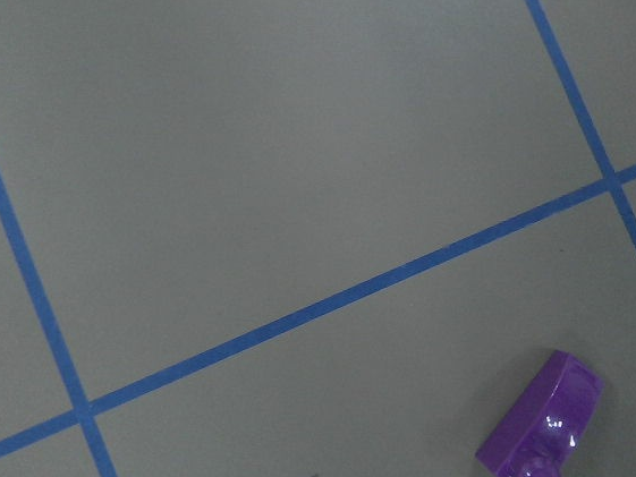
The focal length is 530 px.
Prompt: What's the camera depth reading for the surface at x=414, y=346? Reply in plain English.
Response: Relative to the camera, the surface at x=414, y=346 sits at a depth of 14.3 in.

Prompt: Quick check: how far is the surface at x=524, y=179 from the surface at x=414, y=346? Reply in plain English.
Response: The surface at x=524, y=179 and the surface at x=414, y=346 are 5.7 in apart.

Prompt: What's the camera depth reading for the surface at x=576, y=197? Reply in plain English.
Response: Relative to the camera, the surface at x=576, y=197 sits at a depth of 14.8 in.

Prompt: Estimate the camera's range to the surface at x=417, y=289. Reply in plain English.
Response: Measured from the camera, the surface at x=417, y=289 is 14.4 in away.

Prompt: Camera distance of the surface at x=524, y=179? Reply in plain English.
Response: The distance from the camera to the surface at x=524, y=179 is 14.8 in.

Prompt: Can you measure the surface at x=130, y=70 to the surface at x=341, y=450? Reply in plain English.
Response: The actual distance between the surface at x=130, y=70 and the surface at x=341, y=450 is close to 11.8 in.

